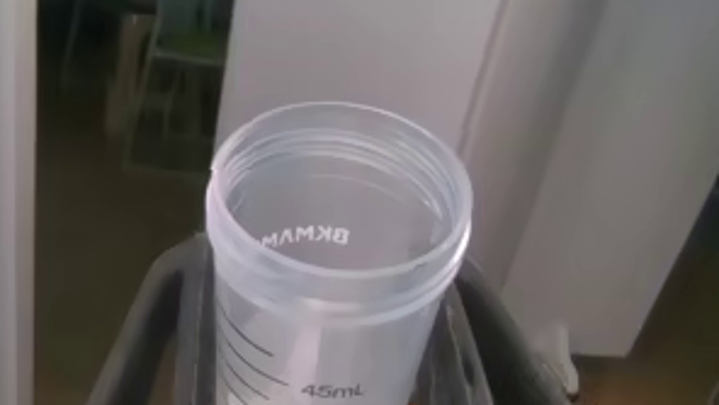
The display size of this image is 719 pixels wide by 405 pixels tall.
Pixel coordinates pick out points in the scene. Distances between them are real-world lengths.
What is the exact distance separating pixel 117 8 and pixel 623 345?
2346 mm

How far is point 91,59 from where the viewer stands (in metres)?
3.315

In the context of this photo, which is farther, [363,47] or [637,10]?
[637,10]

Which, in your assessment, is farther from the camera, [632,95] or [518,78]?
[632,95]

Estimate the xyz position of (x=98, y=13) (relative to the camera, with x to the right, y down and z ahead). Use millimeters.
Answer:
(-1103, -795, 3312)

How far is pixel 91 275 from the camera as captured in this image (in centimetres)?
190.8

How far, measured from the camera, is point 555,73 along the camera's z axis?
150.6cm

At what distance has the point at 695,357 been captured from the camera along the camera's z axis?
2170 mm

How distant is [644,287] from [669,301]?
615mm

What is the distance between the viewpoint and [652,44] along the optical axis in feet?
5.324

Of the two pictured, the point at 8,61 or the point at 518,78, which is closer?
the point at 8,61

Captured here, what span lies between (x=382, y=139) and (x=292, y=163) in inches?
0.54

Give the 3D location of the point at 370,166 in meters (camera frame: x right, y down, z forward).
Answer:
(0.001, -0.005, 0.121)

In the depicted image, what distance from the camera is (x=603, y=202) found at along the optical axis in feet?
5.757

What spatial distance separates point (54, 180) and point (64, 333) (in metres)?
0.798

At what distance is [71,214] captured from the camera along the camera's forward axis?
84.77 inches

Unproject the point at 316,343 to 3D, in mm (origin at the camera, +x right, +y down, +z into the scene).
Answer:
(-6, 19, 104)

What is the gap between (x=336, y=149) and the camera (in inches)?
4.76

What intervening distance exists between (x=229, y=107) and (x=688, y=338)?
5.167 feet

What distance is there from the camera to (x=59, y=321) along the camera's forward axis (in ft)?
5.603

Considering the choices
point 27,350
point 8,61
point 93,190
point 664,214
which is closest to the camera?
point 8,61

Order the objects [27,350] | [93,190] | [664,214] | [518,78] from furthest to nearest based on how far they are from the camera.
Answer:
[93,190] → [664,214] → [518,78] → [27,350]

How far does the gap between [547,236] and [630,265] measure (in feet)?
0.710
